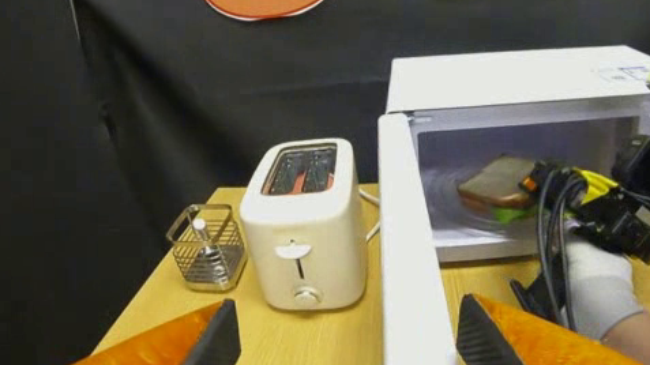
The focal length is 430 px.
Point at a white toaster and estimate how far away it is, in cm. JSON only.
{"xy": [301, 222], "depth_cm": 41.3}
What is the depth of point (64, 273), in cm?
66.6
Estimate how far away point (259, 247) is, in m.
0.424
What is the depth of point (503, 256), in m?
0.512
